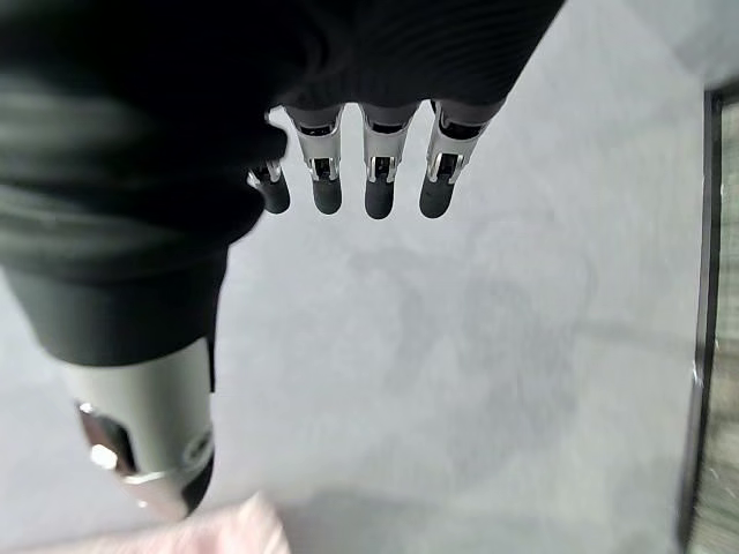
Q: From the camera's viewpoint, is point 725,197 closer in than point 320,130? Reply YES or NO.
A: NO
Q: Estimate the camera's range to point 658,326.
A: about 478 millimetres
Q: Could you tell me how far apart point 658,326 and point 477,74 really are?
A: about 550 millimetres
